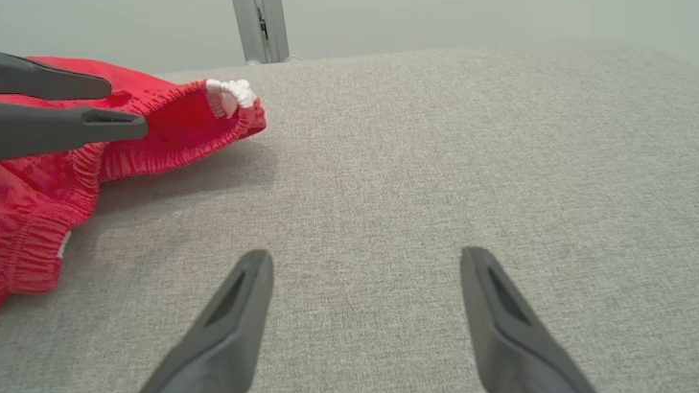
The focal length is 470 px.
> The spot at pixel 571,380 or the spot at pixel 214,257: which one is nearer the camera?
the spot at pixel 571,380
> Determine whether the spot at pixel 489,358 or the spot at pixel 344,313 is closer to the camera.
the spot at pixel 489,358
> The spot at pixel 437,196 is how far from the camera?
26.1 cm
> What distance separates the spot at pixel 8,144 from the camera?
16.9 cm
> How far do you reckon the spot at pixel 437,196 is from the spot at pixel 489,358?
18.2 cm
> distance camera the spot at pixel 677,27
80.5 cm
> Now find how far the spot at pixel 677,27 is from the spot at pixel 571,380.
95.4 cm
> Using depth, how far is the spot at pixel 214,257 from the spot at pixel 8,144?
9.8 cm
